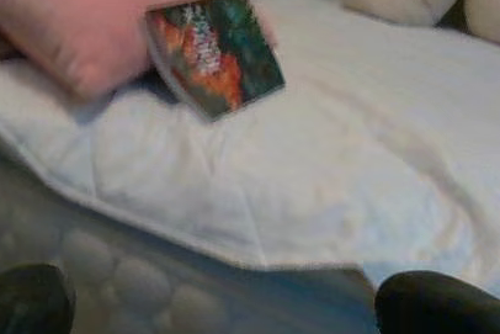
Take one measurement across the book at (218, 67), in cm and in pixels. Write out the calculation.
Actual span ≈ 13.8 cm
Edge pixels: (189, 2), (237, 109)
Apparent span = sqrt((237 - 189)^2 + (109 - 2)^2) = 117 px
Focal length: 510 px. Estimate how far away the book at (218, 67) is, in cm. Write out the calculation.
Distance from the camera = focal length * actual span / apparent span = 510 * 13.8 / 117 = 60.2 cm
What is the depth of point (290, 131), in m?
0.579
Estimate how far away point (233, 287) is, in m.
0.478
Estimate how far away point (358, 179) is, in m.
0.510
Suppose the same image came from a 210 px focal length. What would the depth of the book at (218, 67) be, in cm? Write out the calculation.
Distance from the camera = focal length * actual span / apparent span = 210 * 13.8 / 117 = 24.8 cm
